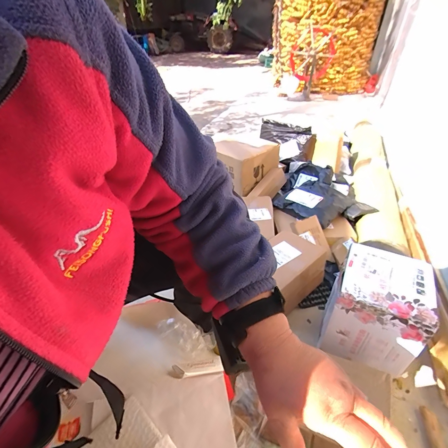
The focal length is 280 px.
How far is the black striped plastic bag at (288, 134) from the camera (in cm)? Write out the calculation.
Opposite edges: (260, 130), (309, 138)
Physical span ≈ 26.9 cm
Span in the image = sqrt((309 - 260)^2 + (138 - 130)^2) = 50 px
Distance = focal length * physical span / span in the image = 280 * 26.9 / 50 = 150.6 cm
